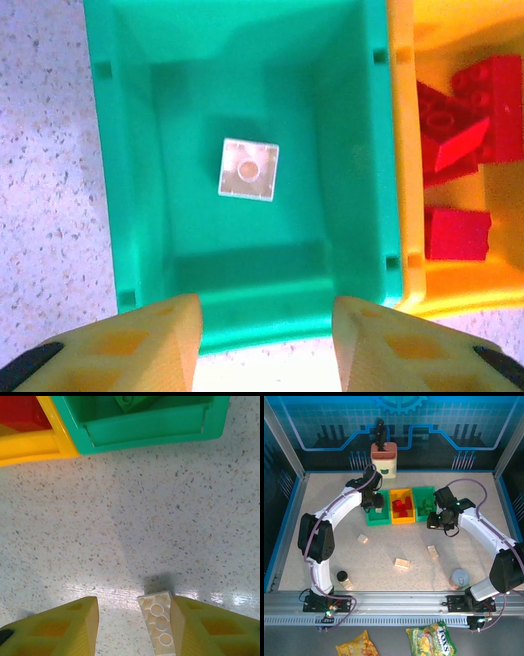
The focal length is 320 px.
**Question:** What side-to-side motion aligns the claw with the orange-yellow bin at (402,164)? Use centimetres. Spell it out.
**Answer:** six centimetres to the right

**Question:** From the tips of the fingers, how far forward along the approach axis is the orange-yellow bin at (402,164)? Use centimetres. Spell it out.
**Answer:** six centimetres

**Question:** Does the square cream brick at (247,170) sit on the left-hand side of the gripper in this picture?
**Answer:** yes

